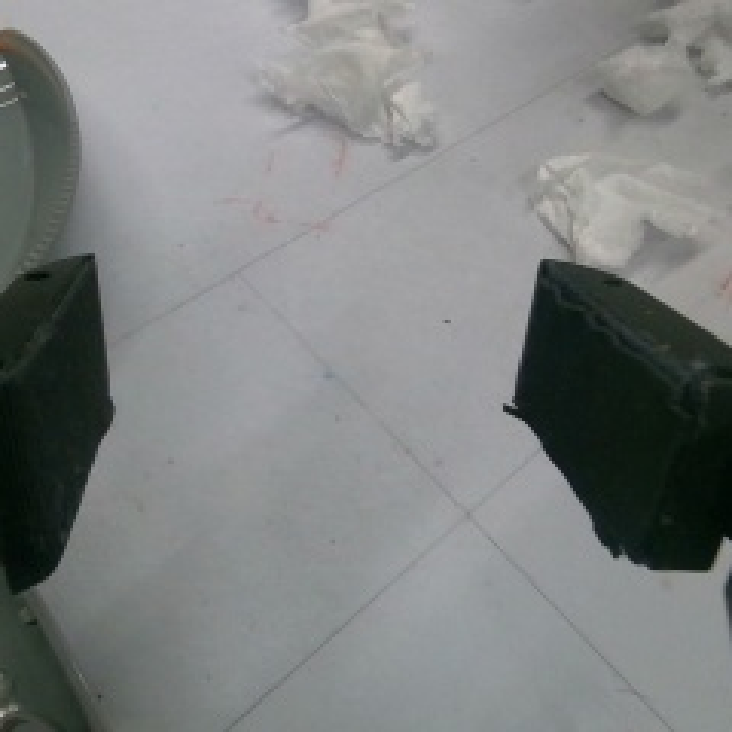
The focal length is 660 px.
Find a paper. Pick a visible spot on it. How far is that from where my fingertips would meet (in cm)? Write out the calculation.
Where the fingertips would meet: pixel (304, 337), depth ~ 10.8 cm
Paper: pixel (605, 196), depth ~ 21.5 cm
Forward = object depth - fingertip depth = 21.5 - 10.8 = 10.7 cm
Right of the fingertips ~ 10.3 cm
Down from the fingertips ~ -5.1 cm
Total distance = sqrt(forward**2 + right**2 + down**2) = sqrt(10.7**2 + 10.3**2 + (-5.1)**2) = 15.7 cm
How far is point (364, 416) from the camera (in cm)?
17.6
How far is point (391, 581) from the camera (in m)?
0.15
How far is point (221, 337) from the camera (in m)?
0.19
